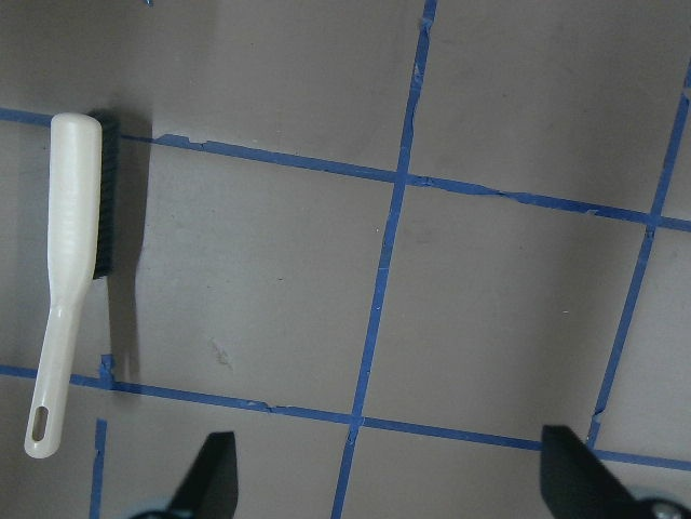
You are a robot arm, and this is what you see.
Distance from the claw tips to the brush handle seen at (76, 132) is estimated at 35.9 cm.
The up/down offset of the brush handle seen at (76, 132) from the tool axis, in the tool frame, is 13.1 cm up.
